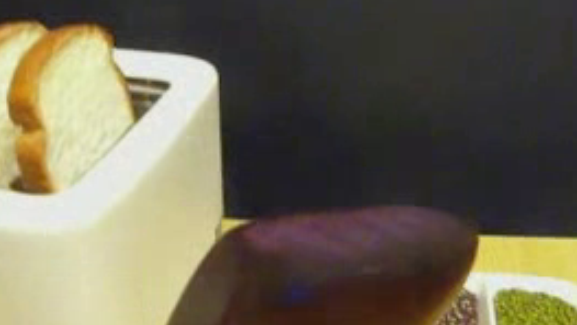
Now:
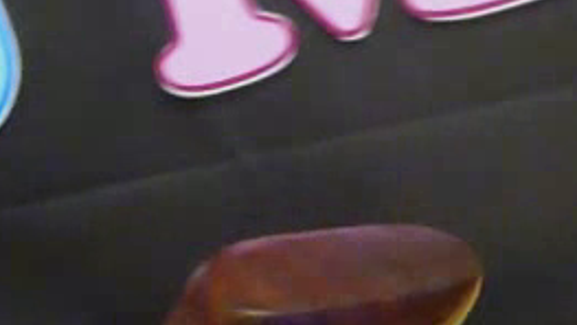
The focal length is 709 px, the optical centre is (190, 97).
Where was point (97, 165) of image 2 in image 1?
out of view
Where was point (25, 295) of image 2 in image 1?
out of view
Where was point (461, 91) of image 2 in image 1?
out of view
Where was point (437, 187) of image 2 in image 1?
[330, 1]
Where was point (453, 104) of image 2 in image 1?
out of view
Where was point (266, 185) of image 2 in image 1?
out of view
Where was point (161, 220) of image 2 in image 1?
out of view
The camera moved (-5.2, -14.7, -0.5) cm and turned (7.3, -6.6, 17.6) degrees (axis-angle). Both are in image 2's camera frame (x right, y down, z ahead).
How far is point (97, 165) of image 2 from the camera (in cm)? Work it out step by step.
In image 1: out of view, so can't triangulate
Depth ≈ 61.0 cm
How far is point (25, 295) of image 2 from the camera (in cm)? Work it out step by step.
In image 1: out of view, so can't triangulate
Depth ≈ 66.0 cm
